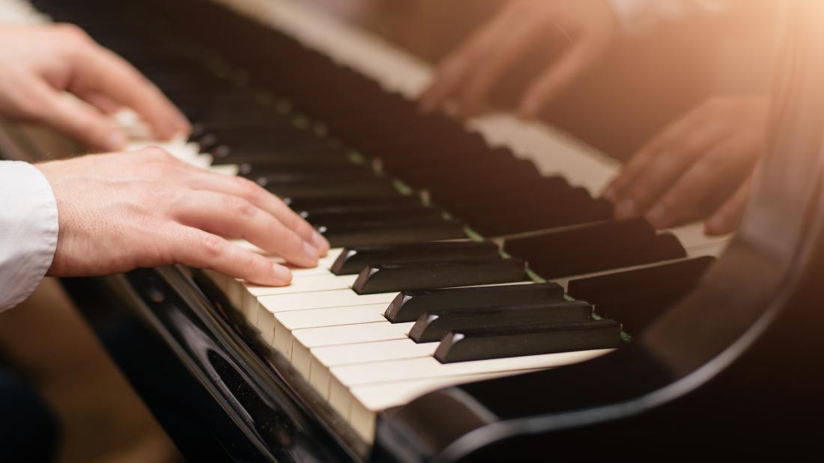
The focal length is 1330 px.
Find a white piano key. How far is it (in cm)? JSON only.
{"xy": [452, 369], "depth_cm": 65.7}
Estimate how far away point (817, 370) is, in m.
0.613
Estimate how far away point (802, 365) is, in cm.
60.9
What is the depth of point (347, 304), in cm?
72.1
